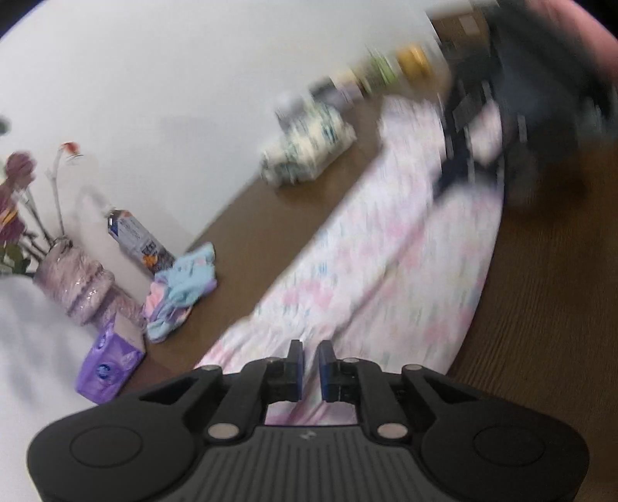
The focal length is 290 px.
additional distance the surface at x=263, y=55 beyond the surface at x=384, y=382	56 cm
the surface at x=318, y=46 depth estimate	74 cm
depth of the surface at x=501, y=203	19 cm
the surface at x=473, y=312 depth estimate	15 cm
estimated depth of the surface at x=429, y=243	21 cm
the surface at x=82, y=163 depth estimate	45 cm
